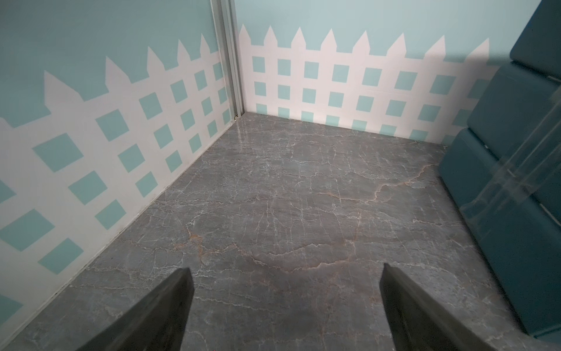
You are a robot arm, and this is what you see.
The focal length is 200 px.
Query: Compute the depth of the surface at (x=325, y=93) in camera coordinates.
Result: The camera is 42 cm from the surface at (x=325, y=93).
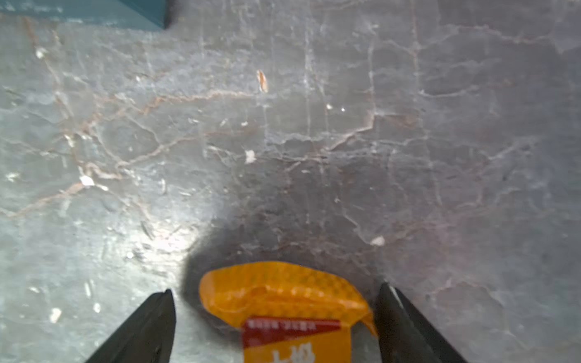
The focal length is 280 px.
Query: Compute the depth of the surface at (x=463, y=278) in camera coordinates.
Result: The camera is 10 cm from the surface at (x=463, y=278).
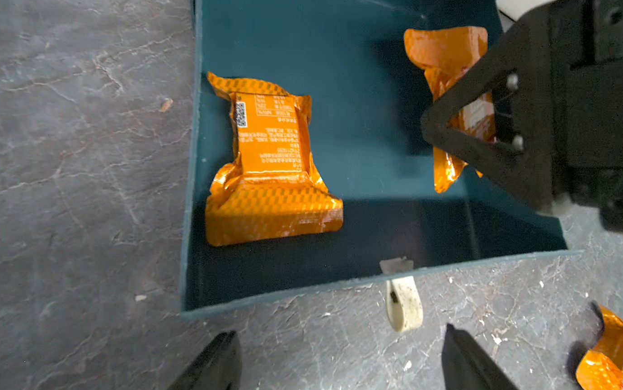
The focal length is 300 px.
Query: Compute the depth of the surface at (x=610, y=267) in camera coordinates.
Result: The camera is 25 cm from the surface at (x=610, y=267).
